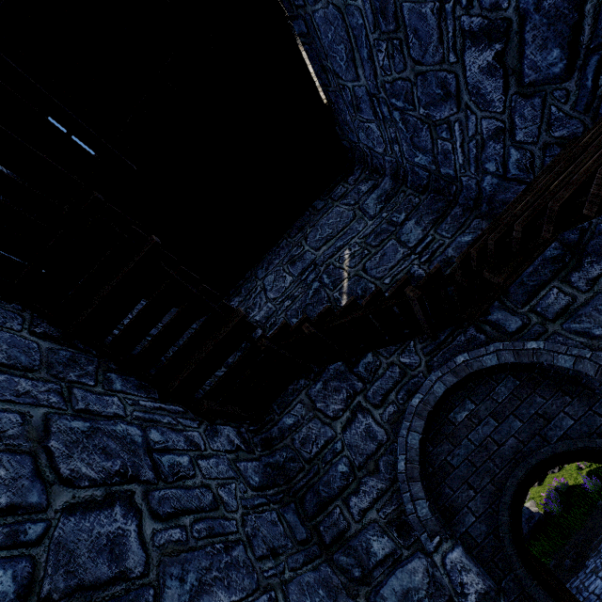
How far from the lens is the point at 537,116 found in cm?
354

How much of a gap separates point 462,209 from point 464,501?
16.0 feet

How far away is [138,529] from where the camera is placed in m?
2.77

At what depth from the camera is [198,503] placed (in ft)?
11.5

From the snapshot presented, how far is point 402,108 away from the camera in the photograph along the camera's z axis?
5.10 metres

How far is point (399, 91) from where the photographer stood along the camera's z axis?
4.85 metres

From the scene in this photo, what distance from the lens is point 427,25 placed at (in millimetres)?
3674

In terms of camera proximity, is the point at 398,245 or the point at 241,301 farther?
the point at 241,301

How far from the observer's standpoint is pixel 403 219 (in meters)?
6.36

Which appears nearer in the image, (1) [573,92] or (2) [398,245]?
(1) [573,92]

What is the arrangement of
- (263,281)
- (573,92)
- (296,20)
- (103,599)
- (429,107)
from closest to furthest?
1. (103,599)
2. (573,92)
3. (429,107)
4. (296,20)
5. (263,281)

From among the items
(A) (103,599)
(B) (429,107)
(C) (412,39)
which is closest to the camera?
(A) (103,599)

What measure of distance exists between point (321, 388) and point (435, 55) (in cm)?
530

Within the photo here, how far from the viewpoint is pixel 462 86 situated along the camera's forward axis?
3953 mm

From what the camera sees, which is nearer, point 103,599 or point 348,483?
point 103,599

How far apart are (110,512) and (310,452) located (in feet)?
10.5

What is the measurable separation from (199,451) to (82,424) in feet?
5.21

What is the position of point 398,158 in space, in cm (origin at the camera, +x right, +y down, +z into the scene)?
(205, -299, 632)

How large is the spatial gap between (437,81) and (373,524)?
6.32 m

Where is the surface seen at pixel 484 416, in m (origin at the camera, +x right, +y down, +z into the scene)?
(2.84, 1.78, 4.65)

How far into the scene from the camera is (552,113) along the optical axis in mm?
3391

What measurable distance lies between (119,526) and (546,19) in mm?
6028

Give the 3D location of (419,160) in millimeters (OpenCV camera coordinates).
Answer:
(2305, -2725, 5832)
